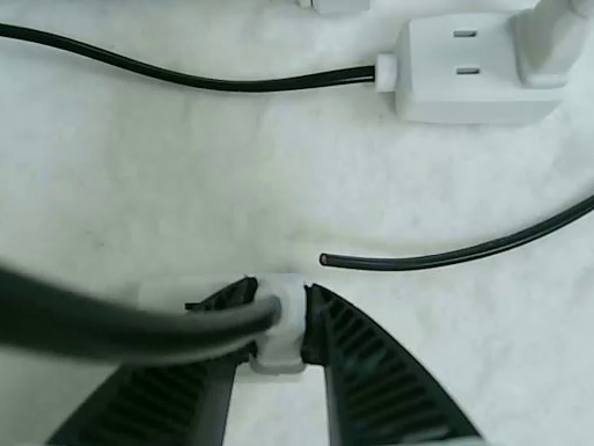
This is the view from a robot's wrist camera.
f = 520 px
From the camera, how far is the white plug at 279,351? Round it.
Around 0.12 m.
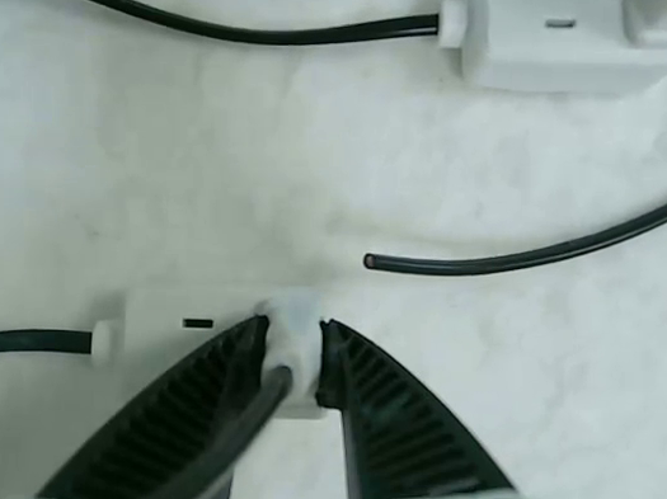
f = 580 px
From the camera, how far is the surface at 244,359? Round it.
Around 0.12 m.
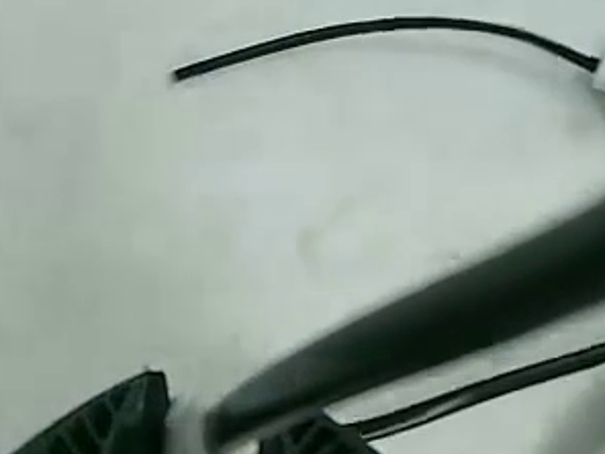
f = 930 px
From the camera, how far is the surface at 97,54? Round it.
Around 0.29 m.
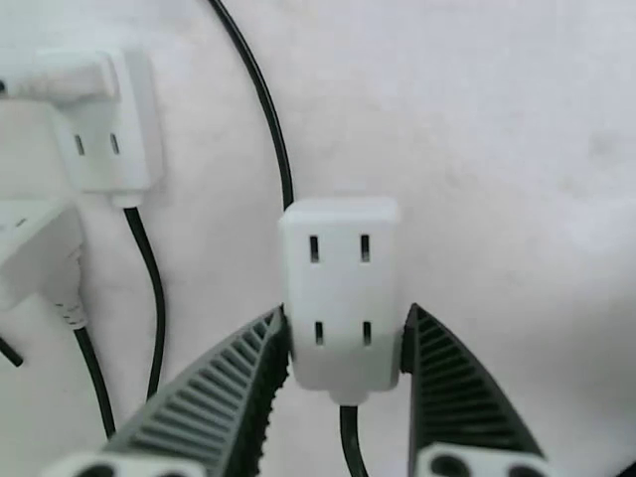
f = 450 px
From the camera, how far is the surface at 182,240? Round it.
Around 0.17 m.
